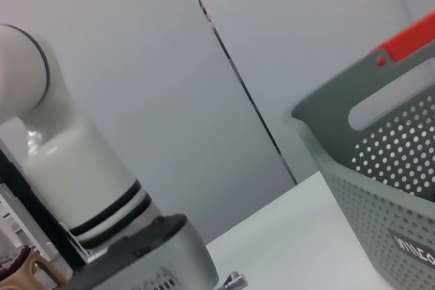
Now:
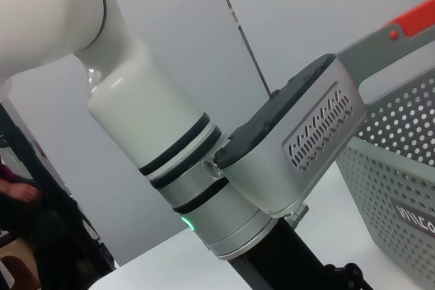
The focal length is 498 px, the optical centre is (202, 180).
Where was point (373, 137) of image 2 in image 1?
[366, 163]
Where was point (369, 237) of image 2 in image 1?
[369, 263]
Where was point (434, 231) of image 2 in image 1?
[434, 262]
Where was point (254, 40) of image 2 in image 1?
[243, 67]
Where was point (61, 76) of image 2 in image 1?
hidden
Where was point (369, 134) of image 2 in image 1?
[362, 160]
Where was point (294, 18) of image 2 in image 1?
[281, 44]
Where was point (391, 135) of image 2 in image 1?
[384, 159]
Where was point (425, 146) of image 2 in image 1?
[419, 168]
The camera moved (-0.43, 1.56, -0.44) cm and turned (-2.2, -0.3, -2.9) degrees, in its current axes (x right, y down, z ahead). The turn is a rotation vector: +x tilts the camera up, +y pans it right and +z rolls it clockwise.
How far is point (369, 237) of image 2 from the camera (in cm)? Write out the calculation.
Match in image 1: (369, 263)
Lens distortion: small
Corrected for the turn = (369, 263) rotated by (2.2, 0.3, 2.9) degrees = (367, 252)
Shift in y = 252 - 237 = 15 px
Pixels from centre = 252 - 180 = 72 px
Depth = (focal length * move down - pixels from centre * move ahead) / shift = (498 * 1.56 - 72 * (-0.44)) / 15 = (776.88 - (-31.68)) / 15 = 808.56 / 15 = 53.9 cm
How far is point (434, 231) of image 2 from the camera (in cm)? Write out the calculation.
Match in image 1: (434, 262)
Lens distortion: small
Corrected for the turn = (434, 262) rotated by (2.2, 0.3, 2.9) degrees = (432, 254)
Shift in y = 254 - 231 = 23 px
Pixels from centre = 254 - 180 = 74 px
Depth = (focal length * move down - pixels from centre * move ahead) / shift = (498 * 1.56 - 74 * (-0.44)) / 23 = (776.88 - (-32.56)) / 23 = 809.44 / 23 = 35.2 cm
